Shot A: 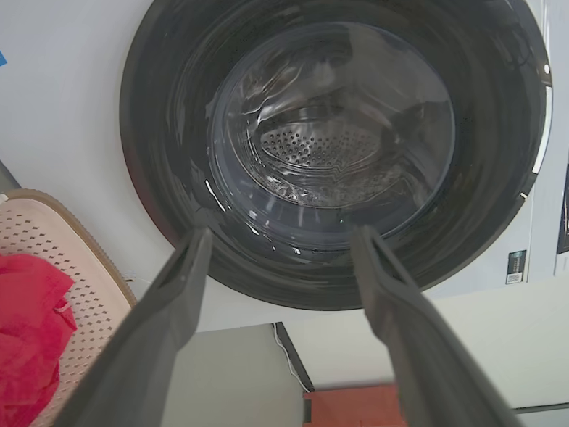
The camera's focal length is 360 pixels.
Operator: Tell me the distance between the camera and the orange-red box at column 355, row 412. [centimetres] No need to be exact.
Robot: Approximately 158 cm.
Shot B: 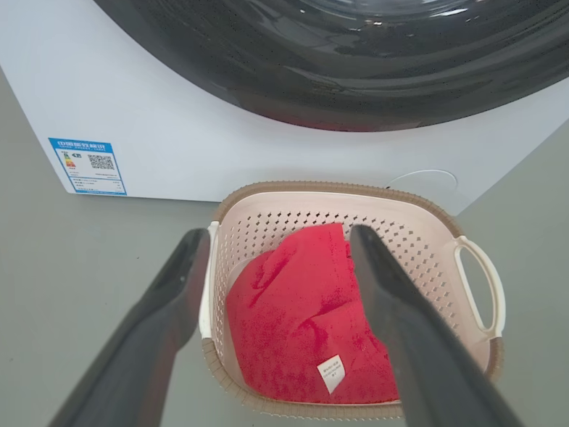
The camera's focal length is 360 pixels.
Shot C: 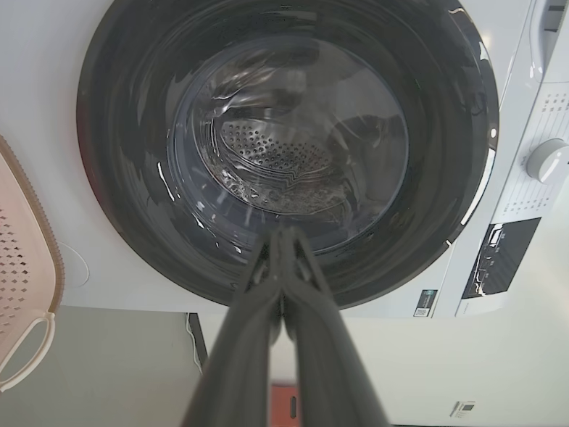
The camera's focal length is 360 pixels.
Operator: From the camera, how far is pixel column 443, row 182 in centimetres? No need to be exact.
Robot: Approximately 43 cm.
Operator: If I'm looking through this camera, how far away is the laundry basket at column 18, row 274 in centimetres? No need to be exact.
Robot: Approximately 50 cm.
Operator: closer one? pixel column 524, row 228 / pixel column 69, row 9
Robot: Pixel column 69, row 9.
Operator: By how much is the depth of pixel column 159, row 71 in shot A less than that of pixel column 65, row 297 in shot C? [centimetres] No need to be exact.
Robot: 29 cm.
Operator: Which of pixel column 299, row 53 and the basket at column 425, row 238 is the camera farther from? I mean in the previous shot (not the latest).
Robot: The basket at column 425, row 238.
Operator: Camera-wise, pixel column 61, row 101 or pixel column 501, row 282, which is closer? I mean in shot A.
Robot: Pixel column 61, row 101.
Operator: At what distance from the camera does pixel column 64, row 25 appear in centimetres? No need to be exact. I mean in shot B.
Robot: Approximately 28 cm.
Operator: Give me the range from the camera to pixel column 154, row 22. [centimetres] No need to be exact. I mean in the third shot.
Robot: Approximately 34 cm.
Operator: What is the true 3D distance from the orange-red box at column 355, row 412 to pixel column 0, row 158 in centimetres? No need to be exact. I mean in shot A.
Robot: Approximately 161 cm.
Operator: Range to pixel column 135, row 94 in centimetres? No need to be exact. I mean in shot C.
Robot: Approximately 38 cm.
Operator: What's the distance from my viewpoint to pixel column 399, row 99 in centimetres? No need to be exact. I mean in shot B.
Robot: Approximately 32 cm.
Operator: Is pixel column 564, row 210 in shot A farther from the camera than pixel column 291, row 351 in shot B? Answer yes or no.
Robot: Yes.
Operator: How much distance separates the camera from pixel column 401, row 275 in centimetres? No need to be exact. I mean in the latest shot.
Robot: Approximately 50 cm.
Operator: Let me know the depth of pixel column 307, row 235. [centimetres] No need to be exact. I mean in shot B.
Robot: Approximately 44 cm.
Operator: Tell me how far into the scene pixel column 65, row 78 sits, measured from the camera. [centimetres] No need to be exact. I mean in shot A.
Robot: Approximately 40 cm.
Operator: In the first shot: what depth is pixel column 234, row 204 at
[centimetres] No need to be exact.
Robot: Approximately 48 cm.
